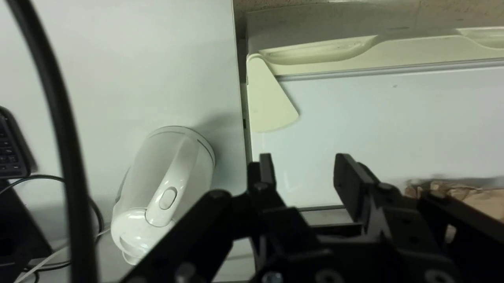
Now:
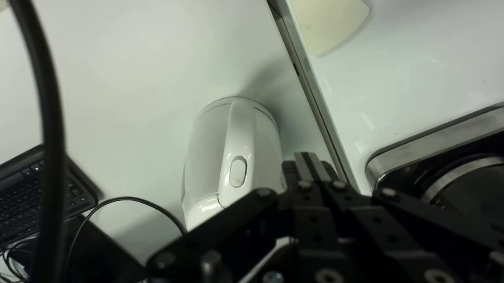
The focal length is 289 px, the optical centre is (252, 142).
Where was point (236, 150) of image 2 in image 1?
[172, 181]
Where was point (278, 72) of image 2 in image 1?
[228, 123]
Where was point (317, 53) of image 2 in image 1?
[257, 130]
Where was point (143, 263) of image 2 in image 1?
[50, 242]
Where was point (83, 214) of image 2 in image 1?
[9, 180]
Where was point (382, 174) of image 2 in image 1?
hidden
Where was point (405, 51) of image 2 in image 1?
[315, 149]
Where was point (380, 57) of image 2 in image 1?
[297, 147]
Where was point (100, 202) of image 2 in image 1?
[31, 174]
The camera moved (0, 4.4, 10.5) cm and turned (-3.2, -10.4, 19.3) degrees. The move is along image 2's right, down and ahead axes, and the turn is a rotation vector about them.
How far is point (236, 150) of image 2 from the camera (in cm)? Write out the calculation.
In image 1: (172, 181)
Lens distortion: small
With the camera's turn undone = (172, 181) rotated by (3.2, 10.4, -19.3) degrees = (240, 179)
Parallax in y = 179 − 150 = 29 px
Pixels from centre = 179 − 142 = 37 px
Depth = (focal length × move down − pixels from centre × move ahead) ÷ parallax = (289 × 4.4 − 37 × 10.5) ÷ 29 = (1271.6 − 388.5) ÷ 29 = 883.1 ÷ 29 = 30.5 cm
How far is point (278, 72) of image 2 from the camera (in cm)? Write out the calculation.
In image 1: (228, 123)
Lens distortion: small
With the camera's turn undone = (228, 123) rotated by (3.2, 10.4, -19.3) degrees = (272, 107)
Parallax in y = 107 − 72 = 35 px
Pixels from centre = 107 − 142 = -35 px
Depth = (focal length × move down − pixels from centre × move ahead) ÷ parallax = (289 × 4.4 − (-35) × 10.5) ÷ 35 = (1271.6 − (-367.5)) ÷ 35 = 1639.1 ÷ 35 = 46.8 cm
